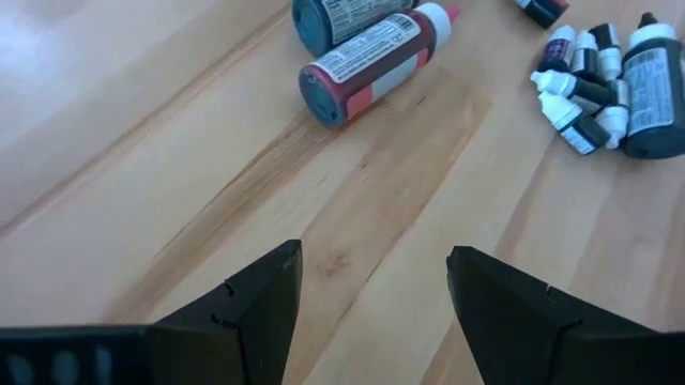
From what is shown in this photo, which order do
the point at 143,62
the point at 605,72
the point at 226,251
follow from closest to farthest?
the point at 226,251, the point at 143,62, the point at 605,72

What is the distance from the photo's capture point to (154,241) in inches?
6.21

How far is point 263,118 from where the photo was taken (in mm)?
189

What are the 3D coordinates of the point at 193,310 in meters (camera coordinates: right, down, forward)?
(-0.028, 0.021, 0.062)

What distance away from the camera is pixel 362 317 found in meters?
0.16

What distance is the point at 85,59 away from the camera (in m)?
0.18

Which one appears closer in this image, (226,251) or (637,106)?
(226,251)

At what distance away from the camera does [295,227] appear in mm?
172

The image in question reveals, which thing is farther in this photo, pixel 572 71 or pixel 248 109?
pixel 572 71

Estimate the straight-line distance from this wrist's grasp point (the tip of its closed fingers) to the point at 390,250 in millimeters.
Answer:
69

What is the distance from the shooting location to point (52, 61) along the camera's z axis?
0.580 ft

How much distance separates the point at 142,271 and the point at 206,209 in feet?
0.12

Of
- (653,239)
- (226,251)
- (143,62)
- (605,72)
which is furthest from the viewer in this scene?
(605,72)

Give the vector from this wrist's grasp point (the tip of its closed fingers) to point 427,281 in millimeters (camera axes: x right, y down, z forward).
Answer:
(31, 25, 66)

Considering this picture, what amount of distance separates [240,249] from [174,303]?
3.5cm

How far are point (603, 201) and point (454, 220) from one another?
0.10 metres

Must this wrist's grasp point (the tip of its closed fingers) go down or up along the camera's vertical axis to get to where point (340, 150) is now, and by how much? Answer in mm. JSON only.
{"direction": "up", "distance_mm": 44}

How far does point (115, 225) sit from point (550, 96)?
0.26m

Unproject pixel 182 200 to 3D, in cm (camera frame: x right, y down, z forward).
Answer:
(-7.8, 0.2, 16.6)

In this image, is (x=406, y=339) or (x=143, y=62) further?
(x=143, y=62)

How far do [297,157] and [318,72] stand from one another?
0.04 m

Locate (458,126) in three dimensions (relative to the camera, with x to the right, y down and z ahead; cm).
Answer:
(6.9, -4.2, 21.2)

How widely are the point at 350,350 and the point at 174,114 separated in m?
0.15

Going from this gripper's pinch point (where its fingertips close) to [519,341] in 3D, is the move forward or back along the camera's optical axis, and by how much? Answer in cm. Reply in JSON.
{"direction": "back", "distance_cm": 3.9}

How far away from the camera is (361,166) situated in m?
0.19

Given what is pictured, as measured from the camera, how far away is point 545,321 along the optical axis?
63 mm

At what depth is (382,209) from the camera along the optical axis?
184 mm
